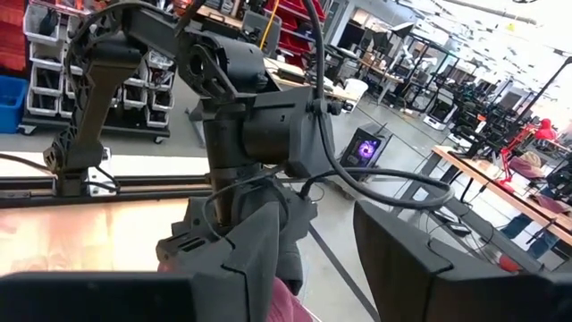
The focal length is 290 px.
Operator: Is the distance from the camera to the spot at pixel (419, 53) smaller than the distance from the camera to the spot at pixel (253, 29)? Write 1 for yes and 0 for no.
Robot: 0
Operator: How far away from the viewer does the spot at pixel (425, 121) sit? No need to be exact. Spell it out.
Robot: Five hundred forty-four centimetres.
Operator: distance from camera to the spot at pixel (469, 210)? No need to be exact. Spell it out.
Robot: Two hundred forty-two centimetres.
Operator: Give the 3D distance separating the spot at pixel (469, 210) and the spot at pixel (26, 170). No need to be exact. Spell it out.
Robot: Two hundred eighty-one centimetres.
Operator: What's the distance to the spot at pixel (157, 29) from the camera position? No need to be exact. Spell it out.
Robot: Thirty-three centimetres.
Operator: Need to know if the spot at pixel (341, 33) is further from the camera than the spot at pixel (26, 170). Write 1 for yes and 0 for no.
Robot: 1
Operator: I'd like to know the distance between the spot at pixel (419, 53) and the spot at pixel (253, 29). No need to be exact. Spell it out.
Robot: Three hundred seventy-three centimetres.
